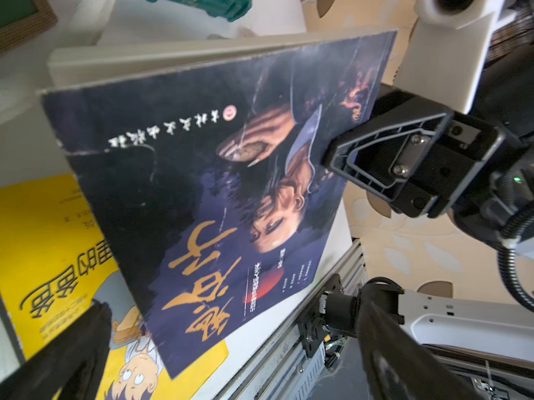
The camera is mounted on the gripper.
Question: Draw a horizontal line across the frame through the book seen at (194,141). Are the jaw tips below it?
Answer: yes

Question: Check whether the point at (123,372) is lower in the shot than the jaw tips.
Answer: yes

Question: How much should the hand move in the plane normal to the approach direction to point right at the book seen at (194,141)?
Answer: left by 0.015 metres / up by 0.056 metres

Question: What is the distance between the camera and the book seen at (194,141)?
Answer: roughly 0.096 metres

